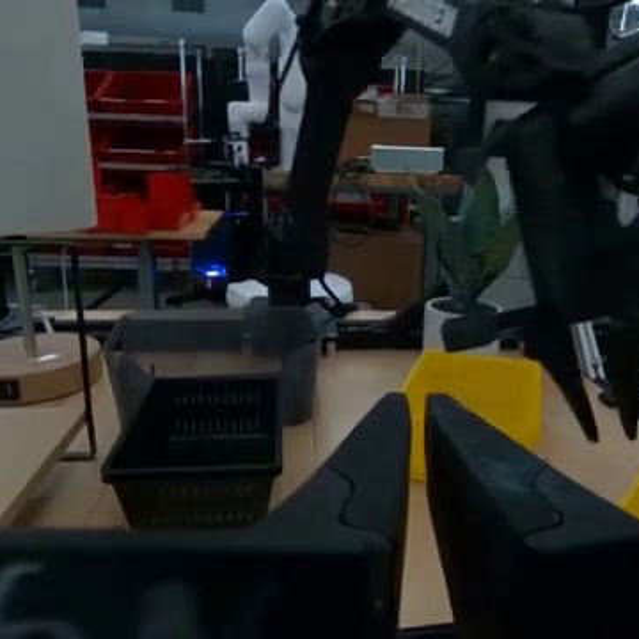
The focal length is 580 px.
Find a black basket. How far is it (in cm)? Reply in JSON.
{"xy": [208, 418], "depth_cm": 50.6}
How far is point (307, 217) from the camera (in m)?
0.668
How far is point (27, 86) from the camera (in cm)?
52.5
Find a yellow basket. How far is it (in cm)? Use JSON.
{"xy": [492, 384], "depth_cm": 56.8}
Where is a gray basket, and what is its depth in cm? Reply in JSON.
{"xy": [192, 343], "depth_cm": 72.6}
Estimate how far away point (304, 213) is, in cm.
66.6
